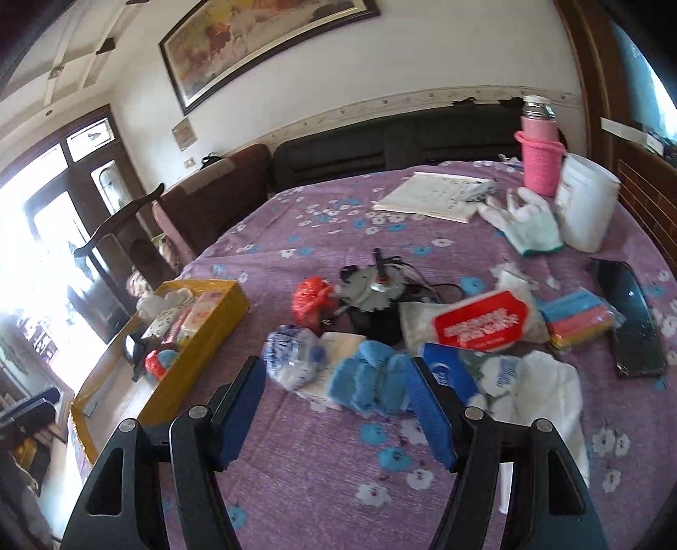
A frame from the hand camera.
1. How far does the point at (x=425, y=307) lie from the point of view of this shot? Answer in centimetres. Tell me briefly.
From the lens, the point at (x=425, y=307) is about 19.8cm away.
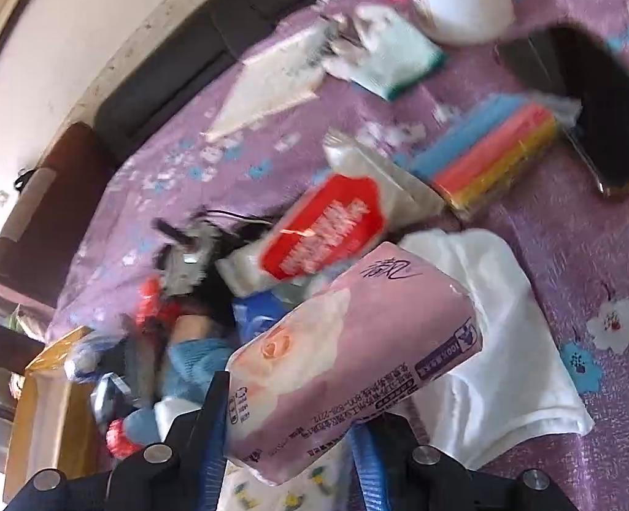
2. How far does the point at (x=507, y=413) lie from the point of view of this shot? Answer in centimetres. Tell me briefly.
From the lens, the point at (x=507, y=413) is about 12.5cm away.
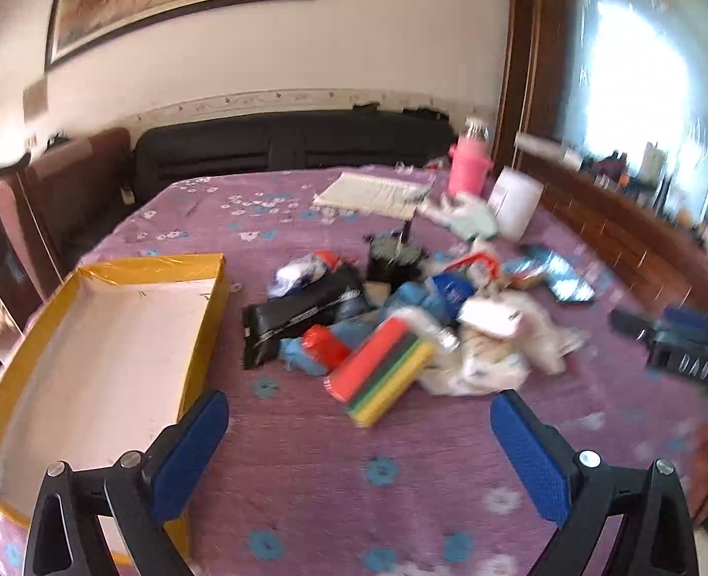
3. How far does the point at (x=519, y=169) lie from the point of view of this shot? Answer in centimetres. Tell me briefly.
From the lens, the point at (x=519, y=169) is about 135.7cm away.
